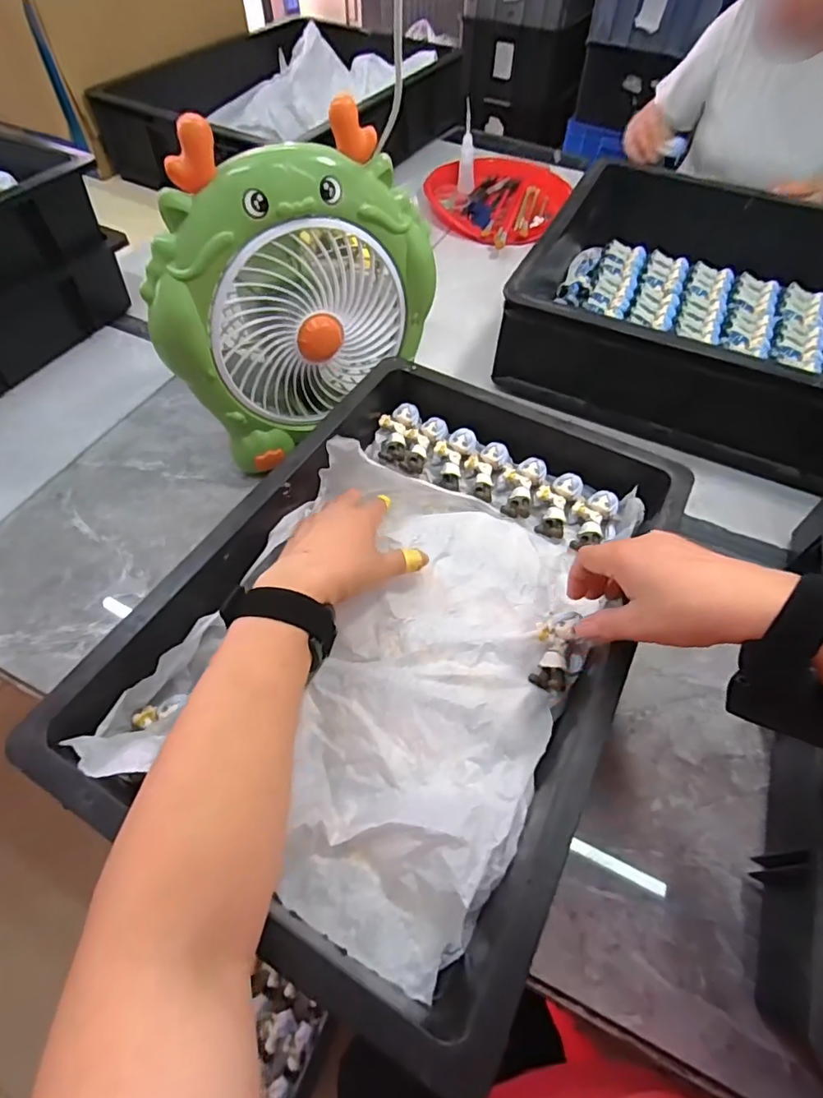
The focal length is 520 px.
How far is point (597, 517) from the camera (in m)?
0.47
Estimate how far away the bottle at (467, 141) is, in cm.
89.7
